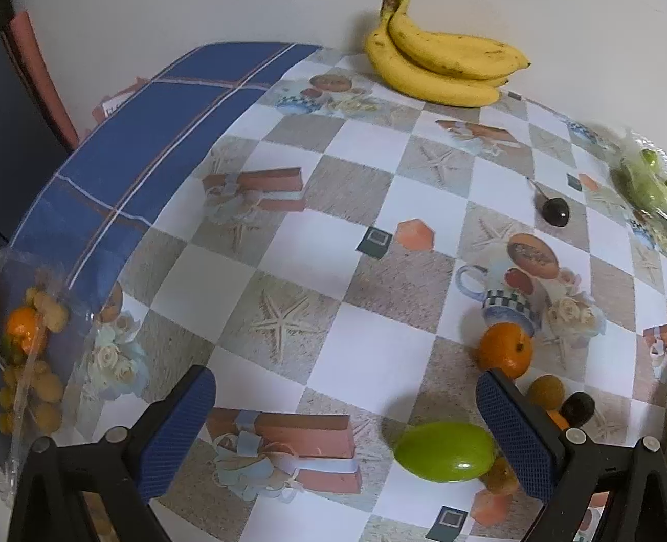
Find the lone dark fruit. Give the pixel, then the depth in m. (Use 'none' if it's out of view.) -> [556, 211], 0.223 meters
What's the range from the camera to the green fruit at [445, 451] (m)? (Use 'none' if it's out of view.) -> 0.136 meters
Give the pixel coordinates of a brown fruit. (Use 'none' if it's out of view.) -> [545, 390]
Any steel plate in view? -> No
